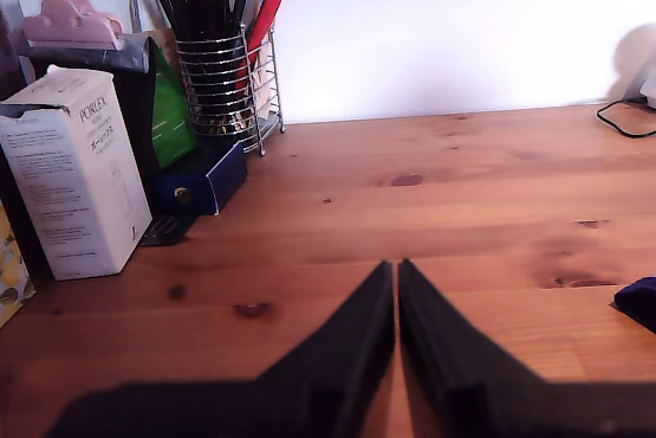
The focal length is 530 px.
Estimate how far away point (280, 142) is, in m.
0.76
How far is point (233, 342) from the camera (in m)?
0.39
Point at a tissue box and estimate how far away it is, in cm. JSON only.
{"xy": [59, 129], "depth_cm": 39.6}
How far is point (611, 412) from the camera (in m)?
0.05
